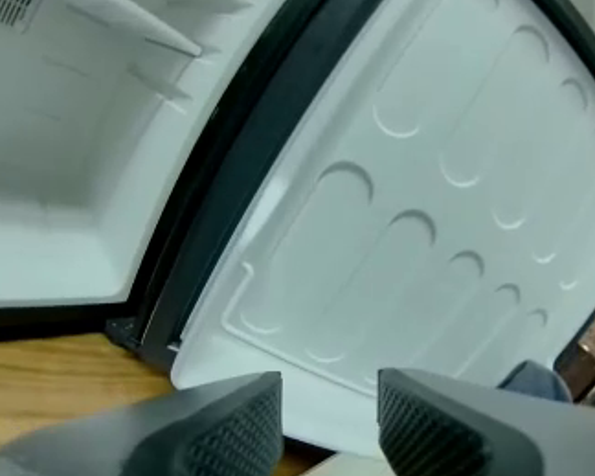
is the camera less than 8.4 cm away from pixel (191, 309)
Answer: No
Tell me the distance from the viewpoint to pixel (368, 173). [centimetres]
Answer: Around 17.9 cm
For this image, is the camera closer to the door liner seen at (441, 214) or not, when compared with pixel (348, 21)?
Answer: No
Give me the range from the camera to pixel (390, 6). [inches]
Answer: Around 5.1 in
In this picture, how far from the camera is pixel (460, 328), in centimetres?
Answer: Around 21.5 cm
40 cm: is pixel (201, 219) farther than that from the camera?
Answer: No
